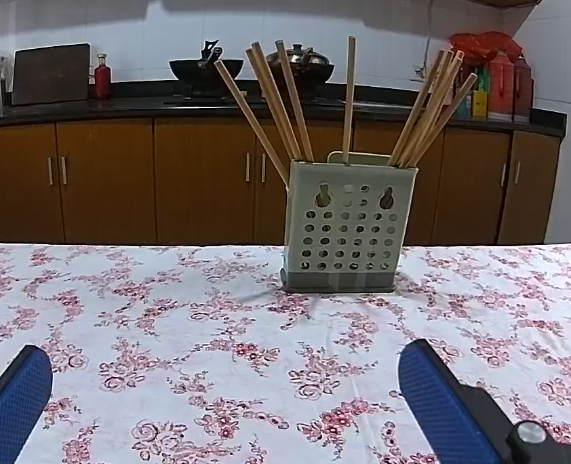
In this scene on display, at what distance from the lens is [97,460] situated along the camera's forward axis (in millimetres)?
209

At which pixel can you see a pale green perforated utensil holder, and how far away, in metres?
[348, 226], 0.431 metres

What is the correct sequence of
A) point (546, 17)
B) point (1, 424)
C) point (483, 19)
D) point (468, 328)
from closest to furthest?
point (1, 424)
point (468, 328)
point (546, 17)
point (483, 19)

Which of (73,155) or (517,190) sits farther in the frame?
(517,190)

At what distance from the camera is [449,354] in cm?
35.1

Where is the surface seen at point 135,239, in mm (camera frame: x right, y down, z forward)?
(-579, 29, 1555)

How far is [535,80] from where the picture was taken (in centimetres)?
190.0

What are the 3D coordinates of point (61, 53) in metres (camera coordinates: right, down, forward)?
(-1.071, -0.882, 1.700)

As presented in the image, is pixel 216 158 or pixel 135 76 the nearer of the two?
pixel 216 158

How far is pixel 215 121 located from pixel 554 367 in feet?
4.429

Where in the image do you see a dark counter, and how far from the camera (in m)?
(92, 110), 1.382 m

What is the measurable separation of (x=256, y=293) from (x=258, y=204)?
3.825 ft

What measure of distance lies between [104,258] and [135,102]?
126.8cm

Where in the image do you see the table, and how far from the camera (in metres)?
(160,397), 0.276 metres

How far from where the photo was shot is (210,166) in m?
1.512

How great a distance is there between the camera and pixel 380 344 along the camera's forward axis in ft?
1.189

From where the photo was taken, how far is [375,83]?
6.805 ft

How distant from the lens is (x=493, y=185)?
1753 mm

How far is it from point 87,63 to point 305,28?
3.587 ft

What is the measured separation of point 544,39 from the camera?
1756 mm
